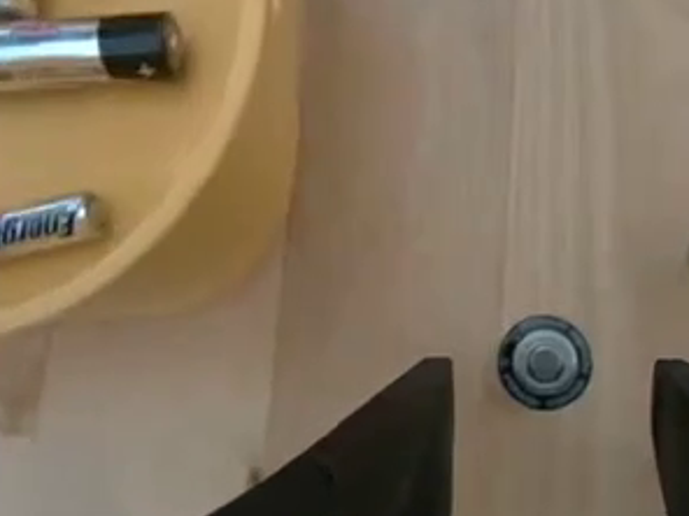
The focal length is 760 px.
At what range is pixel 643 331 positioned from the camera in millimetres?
150

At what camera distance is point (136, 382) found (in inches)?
6.42

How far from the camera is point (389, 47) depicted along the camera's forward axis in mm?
170

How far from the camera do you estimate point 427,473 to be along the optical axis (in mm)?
83

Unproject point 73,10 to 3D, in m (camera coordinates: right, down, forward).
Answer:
(-0.057, -0.053, 0.177)

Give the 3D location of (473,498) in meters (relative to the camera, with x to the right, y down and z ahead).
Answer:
(0.026, 0.048, 0.149)

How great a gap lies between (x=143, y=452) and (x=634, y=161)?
11.9 centimetres

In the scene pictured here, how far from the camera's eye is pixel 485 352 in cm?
15.4

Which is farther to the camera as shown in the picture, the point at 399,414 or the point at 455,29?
the point at 455,29

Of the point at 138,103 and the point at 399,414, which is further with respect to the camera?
the point at 138,103

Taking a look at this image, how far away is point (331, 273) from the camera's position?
16.2 cm

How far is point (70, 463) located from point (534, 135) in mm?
116

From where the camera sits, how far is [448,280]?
158mm

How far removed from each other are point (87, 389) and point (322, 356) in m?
0.047

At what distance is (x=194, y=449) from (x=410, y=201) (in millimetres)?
67

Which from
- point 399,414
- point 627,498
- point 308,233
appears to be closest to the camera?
point 399,414

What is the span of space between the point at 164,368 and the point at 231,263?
2.8 centimetres

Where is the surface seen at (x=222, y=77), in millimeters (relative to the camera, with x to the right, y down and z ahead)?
(-25, -38, 169)

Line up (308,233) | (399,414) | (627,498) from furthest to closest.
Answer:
1. (308,233)
2. (627,498)
3. (399,414)

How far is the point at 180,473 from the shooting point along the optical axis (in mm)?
158

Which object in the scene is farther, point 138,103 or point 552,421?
point 138,103

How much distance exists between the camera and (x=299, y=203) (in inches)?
6.53

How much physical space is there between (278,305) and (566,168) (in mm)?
68
